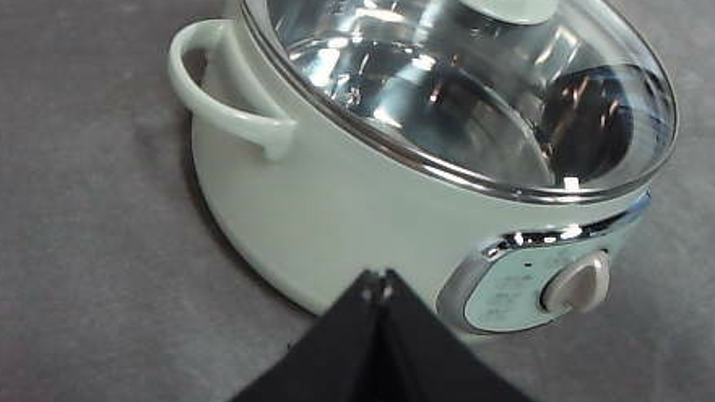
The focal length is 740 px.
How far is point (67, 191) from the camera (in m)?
0.403
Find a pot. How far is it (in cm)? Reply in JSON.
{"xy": [421, 103], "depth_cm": 47.5}
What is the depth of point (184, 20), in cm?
54.3
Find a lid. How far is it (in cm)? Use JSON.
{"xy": [489, 96], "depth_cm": 46.7}
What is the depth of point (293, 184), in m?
0.330
